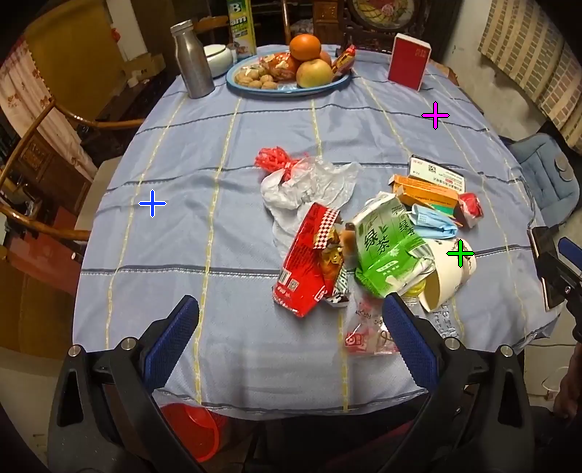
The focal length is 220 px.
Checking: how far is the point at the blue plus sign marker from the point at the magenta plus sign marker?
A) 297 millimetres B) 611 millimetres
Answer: B) 611 millimetres
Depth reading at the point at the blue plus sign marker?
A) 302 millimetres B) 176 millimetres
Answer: A) 302 millimetres
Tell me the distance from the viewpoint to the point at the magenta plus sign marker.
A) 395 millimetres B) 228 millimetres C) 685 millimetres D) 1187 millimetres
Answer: A) 395 millimetres
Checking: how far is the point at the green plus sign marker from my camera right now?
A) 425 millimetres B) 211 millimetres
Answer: B) 211 millimetres
